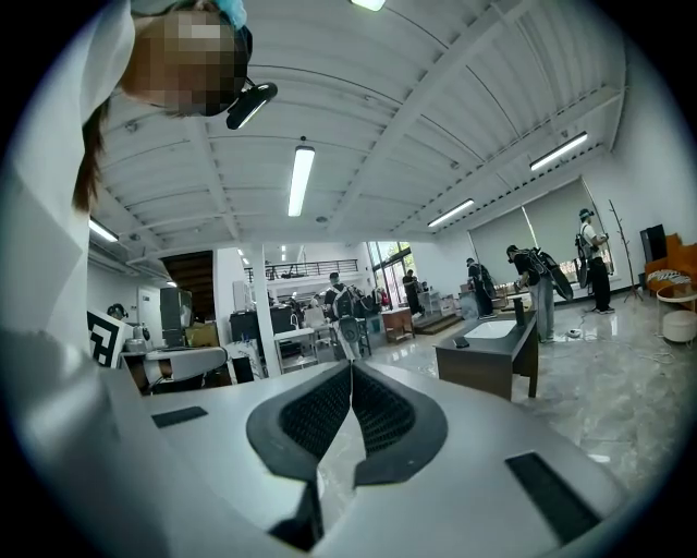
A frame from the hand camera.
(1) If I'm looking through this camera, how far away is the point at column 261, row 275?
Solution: 2.9 m
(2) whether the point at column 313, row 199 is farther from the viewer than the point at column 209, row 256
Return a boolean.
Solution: false
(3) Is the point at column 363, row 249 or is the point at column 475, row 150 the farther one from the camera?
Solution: the point at column 363, row 249
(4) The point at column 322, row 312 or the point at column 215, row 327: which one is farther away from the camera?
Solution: the point at column 322, row 312
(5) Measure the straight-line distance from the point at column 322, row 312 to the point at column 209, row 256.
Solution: 3.1 m
